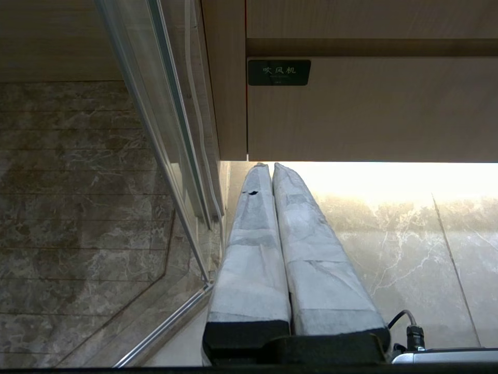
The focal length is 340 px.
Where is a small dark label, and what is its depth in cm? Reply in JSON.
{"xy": [269, 71], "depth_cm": 51.3}
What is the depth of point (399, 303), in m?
0.71
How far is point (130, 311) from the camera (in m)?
0.70
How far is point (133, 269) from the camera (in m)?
0.75
